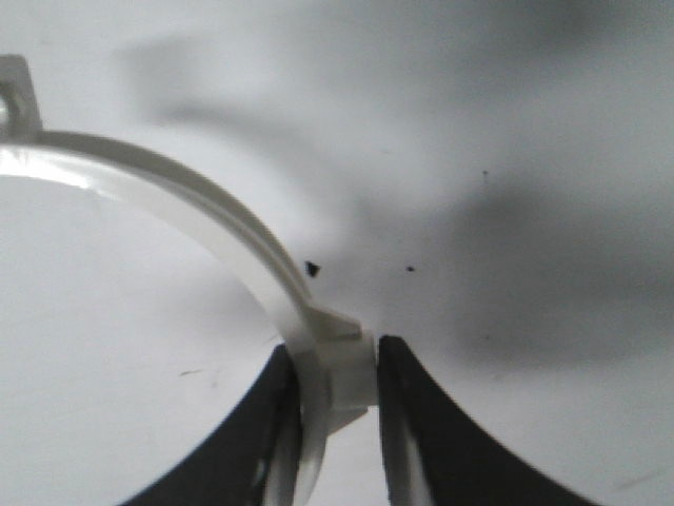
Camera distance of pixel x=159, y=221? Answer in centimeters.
16.1 cm

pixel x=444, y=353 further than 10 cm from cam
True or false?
True

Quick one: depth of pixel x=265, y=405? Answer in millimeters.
85 mm

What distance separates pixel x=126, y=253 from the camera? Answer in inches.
6.5 in

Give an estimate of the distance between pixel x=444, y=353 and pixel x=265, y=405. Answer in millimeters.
101 mm

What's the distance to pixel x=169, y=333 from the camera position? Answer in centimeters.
17.3 cm

